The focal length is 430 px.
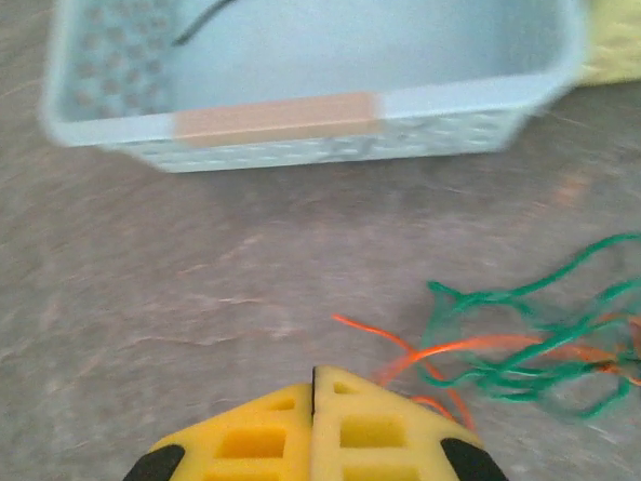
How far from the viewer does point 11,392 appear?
26.0 centimetres

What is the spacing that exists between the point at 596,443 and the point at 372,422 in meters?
0.17

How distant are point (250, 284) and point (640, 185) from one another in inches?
7.73

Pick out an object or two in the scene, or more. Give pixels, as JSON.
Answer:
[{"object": "orange-red cable", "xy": [443, 349]}, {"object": "green cable", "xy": [530, 353]}]

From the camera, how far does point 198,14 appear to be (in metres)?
0.27

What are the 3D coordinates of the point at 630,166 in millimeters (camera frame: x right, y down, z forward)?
(145, -34, 200)

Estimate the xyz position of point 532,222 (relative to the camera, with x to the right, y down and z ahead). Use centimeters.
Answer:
(10.2, -0.9, 20.6)

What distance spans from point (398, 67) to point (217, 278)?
0.15 meters

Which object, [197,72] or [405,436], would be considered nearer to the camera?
[405,436]

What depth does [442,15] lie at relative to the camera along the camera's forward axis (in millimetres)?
230

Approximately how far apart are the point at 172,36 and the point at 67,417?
0.24 meters

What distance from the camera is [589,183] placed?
20.3 centimetres

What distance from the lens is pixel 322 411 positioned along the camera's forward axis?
0.07 metres

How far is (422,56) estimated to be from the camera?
9.03 inches

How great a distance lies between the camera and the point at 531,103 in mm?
134

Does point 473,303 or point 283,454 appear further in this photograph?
point 473,303

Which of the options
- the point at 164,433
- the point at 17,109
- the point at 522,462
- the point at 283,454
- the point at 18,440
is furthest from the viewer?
the point at 17,109

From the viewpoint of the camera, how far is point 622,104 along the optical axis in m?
0.20
